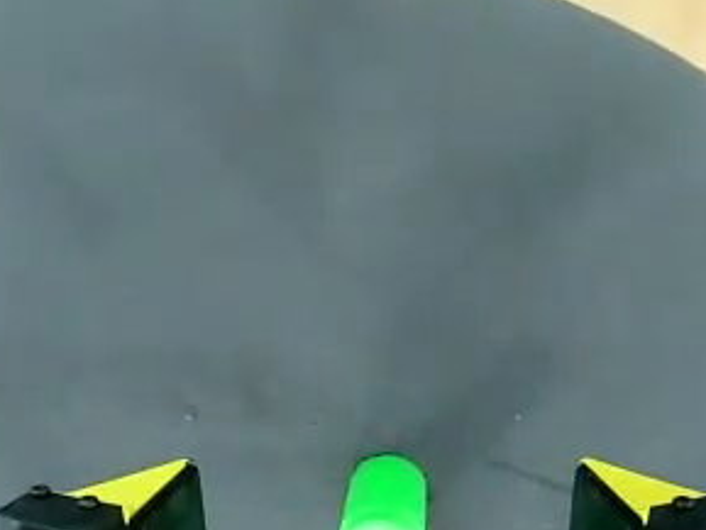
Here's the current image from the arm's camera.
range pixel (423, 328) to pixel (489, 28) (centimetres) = 12.1
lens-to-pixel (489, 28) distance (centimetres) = 18.6
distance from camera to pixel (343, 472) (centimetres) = 17.9
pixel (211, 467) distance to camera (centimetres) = 18.3
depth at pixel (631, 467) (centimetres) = 16.8
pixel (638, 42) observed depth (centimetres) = 18.0
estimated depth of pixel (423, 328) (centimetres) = 18.0
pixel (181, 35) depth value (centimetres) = 19.9
